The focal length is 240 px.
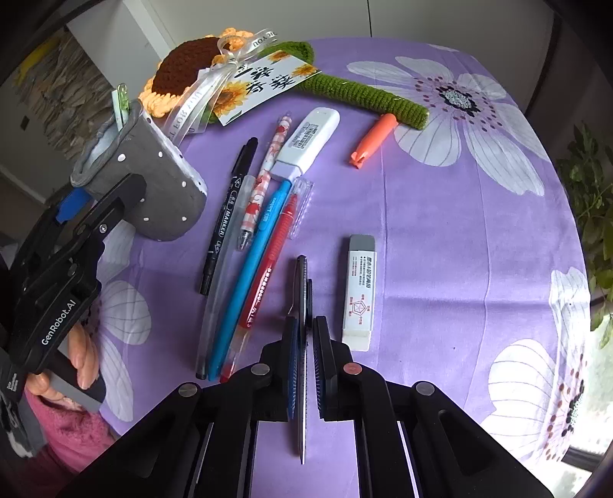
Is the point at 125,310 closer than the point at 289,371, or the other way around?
the point at 289,371

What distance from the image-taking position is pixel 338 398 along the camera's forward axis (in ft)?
0.228

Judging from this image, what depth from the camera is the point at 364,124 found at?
17.6 centimetres

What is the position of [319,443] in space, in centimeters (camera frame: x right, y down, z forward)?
(0.9, 10.5, 10.7)

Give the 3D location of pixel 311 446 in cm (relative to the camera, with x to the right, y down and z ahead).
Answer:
(0.4, 10.7, 10.7)

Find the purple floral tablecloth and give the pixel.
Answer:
(441, 215)

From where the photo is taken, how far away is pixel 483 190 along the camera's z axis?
136 millimetres

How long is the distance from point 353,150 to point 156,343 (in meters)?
0.214

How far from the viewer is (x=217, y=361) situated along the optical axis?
0.130m

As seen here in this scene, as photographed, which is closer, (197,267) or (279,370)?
(279,370)

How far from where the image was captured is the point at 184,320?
0.485ft

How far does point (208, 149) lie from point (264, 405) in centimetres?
22.4

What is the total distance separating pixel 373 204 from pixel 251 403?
13.5 centimetres

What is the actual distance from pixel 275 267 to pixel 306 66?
20.3 cm

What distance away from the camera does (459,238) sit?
129 millimetres

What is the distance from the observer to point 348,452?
10.2 cm

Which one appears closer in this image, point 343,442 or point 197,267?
point 343,442

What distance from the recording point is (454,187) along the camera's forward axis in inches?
5.59
